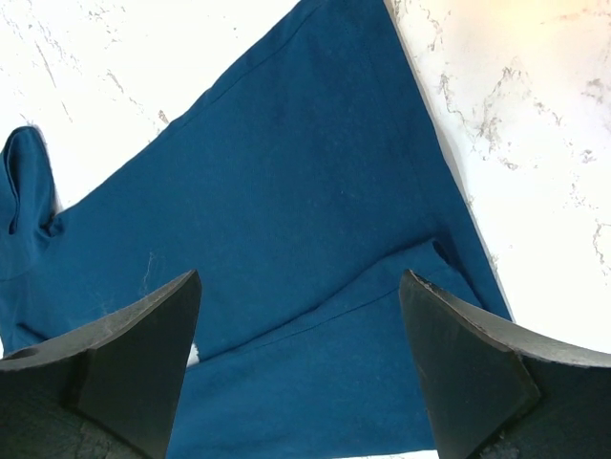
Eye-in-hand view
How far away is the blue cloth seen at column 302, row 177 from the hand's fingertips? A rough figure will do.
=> 12 cm.
